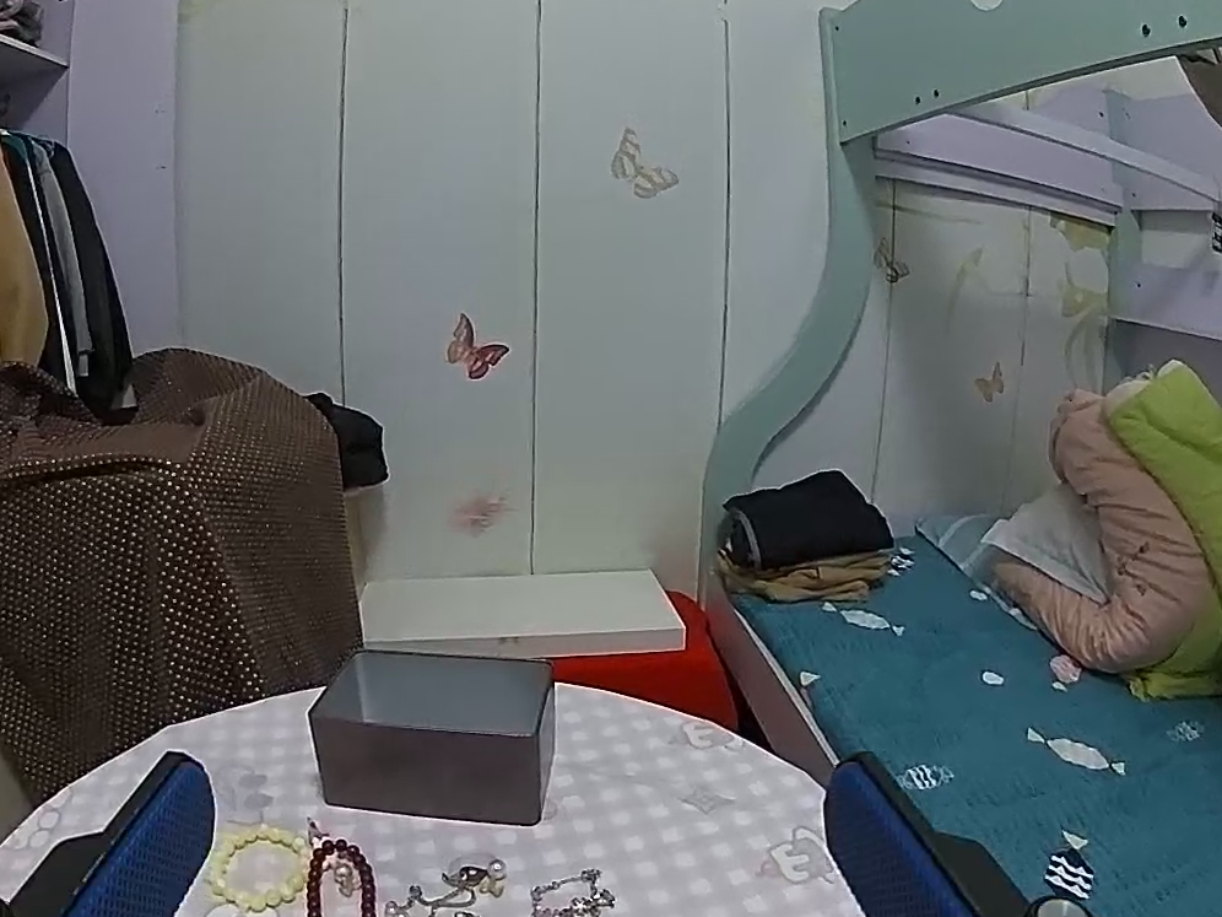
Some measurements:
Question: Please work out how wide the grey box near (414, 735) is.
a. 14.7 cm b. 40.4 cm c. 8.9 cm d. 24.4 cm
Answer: a.

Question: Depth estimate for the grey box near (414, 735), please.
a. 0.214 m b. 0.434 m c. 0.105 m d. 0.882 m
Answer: b.

